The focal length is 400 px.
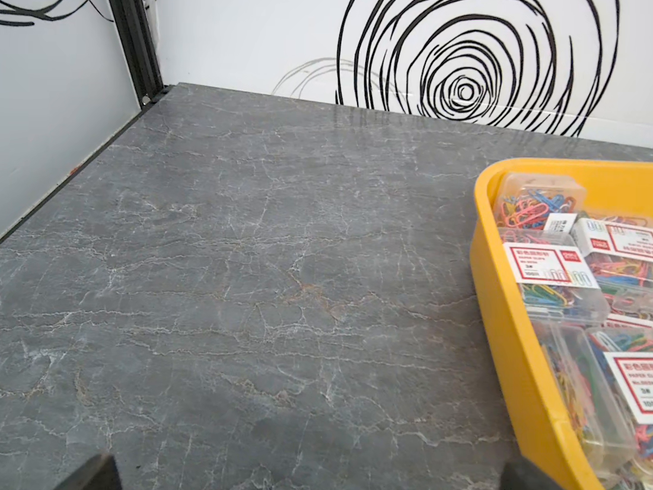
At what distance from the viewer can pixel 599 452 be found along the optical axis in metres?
0.181

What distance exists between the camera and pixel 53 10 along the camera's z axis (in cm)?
41.5

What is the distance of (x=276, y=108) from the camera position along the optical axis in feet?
1.622

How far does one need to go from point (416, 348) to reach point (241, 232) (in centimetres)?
17.0

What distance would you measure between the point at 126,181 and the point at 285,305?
21.8 centimetres

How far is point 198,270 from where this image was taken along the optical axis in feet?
1.023

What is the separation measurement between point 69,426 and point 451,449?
22.2 cm

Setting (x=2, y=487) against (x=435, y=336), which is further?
(x=435, y=336)

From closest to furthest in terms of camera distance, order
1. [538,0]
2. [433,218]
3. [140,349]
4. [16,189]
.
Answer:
[140,349], [433,218], [16,189], [538,0]

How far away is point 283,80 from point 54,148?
294 mm

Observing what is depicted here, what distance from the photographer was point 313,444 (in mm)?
228

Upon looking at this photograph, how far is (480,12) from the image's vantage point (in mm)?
457

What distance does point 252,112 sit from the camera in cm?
49.0

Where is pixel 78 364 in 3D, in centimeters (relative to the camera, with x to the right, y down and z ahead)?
(-16.3, 7.3, 25.3)

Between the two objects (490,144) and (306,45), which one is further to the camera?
(306,45)

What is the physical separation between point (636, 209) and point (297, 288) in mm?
267

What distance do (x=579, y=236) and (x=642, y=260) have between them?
3.7 cm

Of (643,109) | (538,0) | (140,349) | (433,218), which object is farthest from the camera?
(643,109)

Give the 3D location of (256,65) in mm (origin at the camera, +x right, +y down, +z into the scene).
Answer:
(-98, -232, 545)

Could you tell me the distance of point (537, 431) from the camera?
0.189 m

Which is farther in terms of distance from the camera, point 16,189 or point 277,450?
point 16,189

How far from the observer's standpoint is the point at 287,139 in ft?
1.474

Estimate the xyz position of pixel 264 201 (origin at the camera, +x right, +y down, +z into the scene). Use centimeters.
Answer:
(-6.0, -3.8, 37.2)
